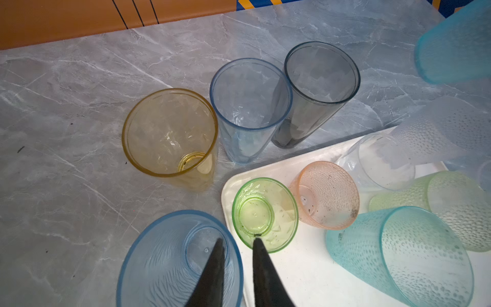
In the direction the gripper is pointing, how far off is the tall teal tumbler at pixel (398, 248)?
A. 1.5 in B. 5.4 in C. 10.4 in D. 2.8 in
D.
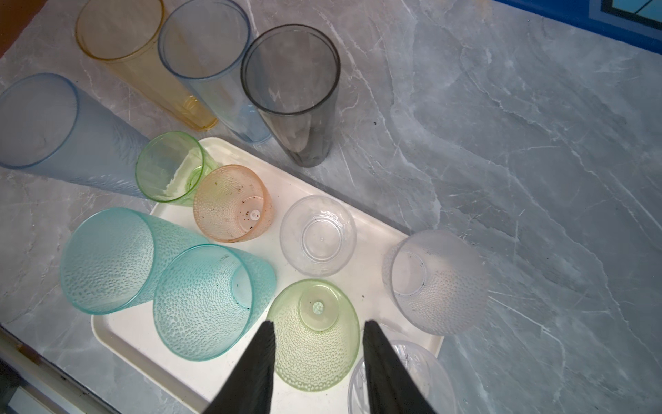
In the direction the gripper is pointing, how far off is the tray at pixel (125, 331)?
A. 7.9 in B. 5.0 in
B.
